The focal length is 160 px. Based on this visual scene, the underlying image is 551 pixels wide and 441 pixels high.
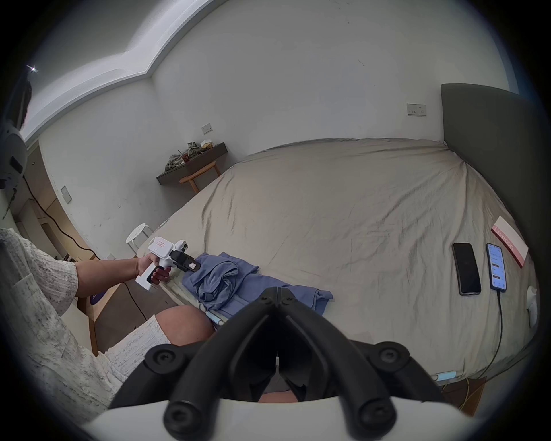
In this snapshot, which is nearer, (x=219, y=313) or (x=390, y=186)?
(x=219, y=313)

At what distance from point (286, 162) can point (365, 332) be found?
1.102m

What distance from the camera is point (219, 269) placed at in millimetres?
419

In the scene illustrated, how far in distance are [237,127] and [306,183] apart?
1285 mm

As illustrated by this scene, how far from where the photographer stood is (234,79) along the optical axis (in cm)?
119.5

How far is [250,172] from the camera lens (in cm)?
119.9

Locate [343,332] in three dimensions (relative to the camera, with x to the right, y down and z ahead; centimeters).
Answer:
(13.7, 22.1, 25.7)

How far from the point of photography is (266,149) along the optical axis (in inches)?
64.32

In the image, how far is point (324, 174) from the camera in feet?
2.605

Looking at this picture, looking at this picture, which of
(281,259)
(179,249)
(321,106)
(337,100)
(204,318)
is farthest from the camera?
(321,106)

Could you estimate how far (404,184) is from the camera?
1.744 feet

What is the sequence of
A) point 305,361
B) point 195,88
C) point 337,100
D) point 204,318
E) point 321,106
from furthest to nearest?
point 195,88, point 321,106, point 337,100, point 204,318, point 305,361

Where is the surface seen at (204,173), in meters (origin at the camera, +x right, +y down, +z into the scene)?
(-0.833, -0.553, 1.765)

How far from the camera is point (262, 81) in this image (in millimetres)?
1143

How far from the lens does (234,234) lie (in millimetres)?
630

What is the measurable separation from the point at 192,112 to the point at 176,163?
27.83 inches

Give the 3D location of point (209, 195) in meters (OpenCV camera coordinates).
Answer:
(-0.470, -0.179, 1.095)

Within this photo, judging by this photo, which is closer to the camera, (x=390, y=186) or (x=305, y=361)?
(x=305, y=361)

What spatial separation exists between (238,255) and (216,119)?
69.63 inches

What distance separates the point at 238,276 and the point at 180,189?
233.9 cm

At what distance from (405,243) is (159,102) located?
3112 mm

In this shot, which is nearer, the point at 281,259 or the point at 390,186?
the point at 281,259

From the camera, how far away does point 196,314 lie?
32.7 centimetres
